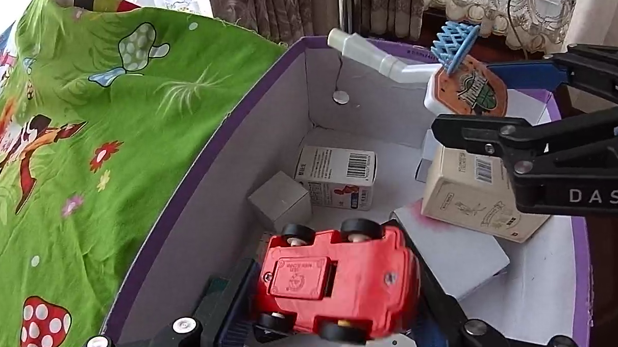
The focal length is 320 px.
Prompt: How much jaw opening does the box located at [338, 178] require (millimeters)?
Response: Close to 67 mm.

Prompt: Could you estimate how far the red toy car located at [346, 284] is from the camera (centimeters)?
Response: 7.9 cm from the camera.

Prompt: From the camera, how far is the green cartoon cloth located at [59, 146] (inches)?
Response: About 8.9 in from the camera.

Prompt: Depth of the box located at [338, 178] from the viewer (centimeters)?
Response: The box located at [338, 178] sits about 26.8 cm away.

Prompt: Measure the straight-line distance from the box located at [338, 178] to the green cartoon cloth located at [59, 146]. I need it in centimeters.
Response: Estimated: 28.0 cm.

